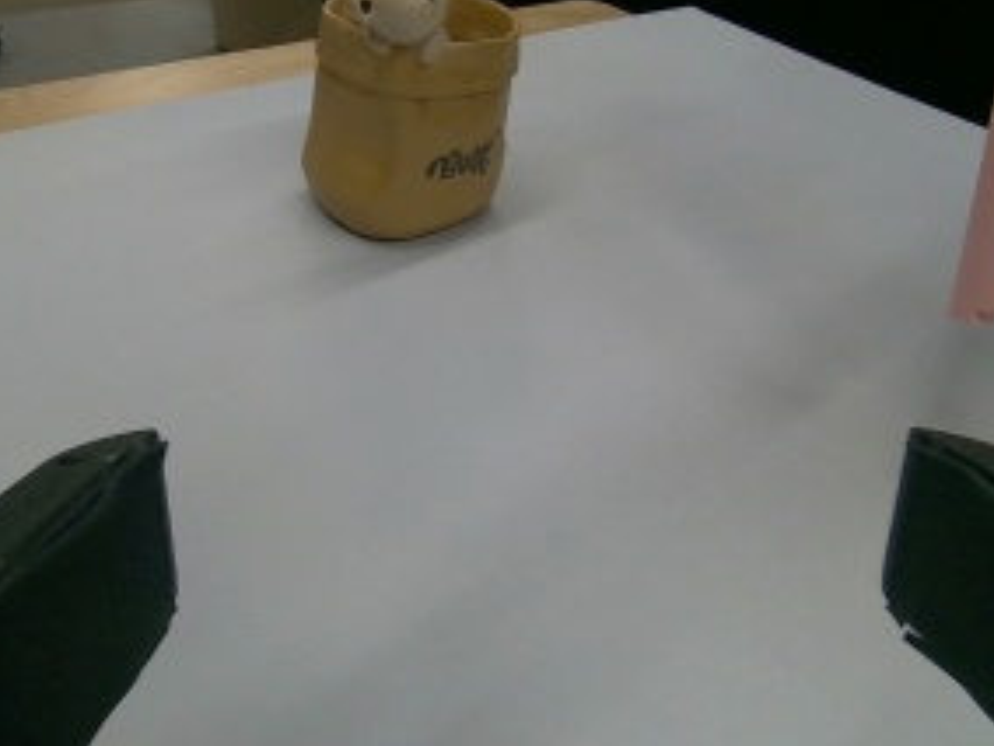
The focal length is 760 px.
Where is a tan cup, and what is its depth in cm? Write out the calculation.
Pixel: (404, 148)
Edges: (313, 104), (501, 124)
Size in pixels = sqrt((501 - 313)**2 + (124 - 104)**2) = 189 px
Physical size ~ 7.3 cm
Depth = focal length * physical size / size in pixels = 760 * 7.3 / 189 = 29.4 cm
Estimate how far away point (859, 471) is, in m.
0.246
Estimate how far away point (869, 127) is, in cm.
47.0
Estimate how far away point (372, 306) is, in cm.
27.9
